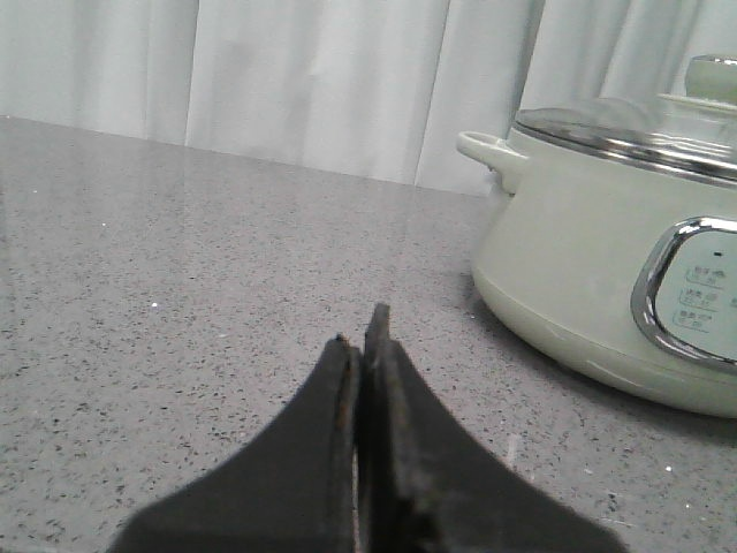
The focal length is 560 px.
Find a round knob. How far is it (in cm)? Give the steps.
Position in the image: (712, 74)
Edge pixels: (711, 54), (711, 99)
Apparent size = 99 - 54 = 45 px
Actual size ≈ 2.6 cm
Distance = focal length · actual size / apparent size = 560 · 2.6 / 45 = 32.4 cm
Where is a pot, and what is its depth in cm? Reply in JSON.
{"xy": [605, 258], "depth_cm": 29.8}
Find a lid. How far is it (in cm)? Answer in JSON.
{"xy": [674, 149], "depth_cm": 28.2}
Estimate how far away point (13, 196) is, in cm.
48.0
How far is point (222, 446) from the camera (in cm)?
23.5
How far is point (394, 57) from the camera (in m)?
0.727
